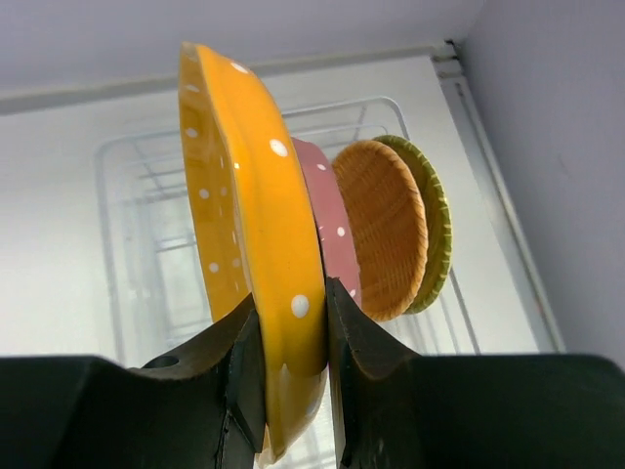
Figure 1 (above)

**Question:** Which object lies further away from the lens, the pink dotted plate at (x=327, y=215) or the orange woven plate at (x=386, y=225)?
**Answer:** orange woven plate

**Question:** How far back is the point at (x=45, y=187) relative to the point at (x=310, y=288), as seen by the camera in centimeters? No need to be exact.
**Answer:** 34

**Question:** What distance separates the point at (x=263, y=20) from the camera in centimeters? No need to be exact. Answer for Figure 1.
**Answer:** 48

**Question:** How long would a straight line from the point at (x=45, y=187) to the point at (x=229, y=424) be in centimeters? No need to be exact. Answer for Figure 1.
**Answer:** 50

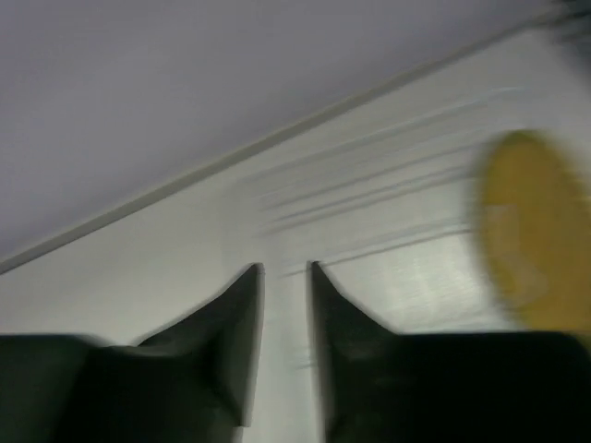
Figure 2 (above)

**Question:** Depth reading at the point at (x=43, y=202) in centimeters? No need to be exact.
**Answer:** 58

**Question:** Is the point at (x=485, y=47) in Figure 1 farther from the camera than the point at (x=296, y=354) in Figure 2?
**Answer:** yes

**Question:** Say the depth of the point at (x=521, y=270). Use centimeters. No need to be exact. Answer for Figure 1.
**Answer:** 50

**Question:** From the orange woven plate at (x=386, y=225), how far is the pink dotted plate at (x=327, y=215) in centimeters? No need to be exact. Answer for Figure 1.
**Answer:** 11

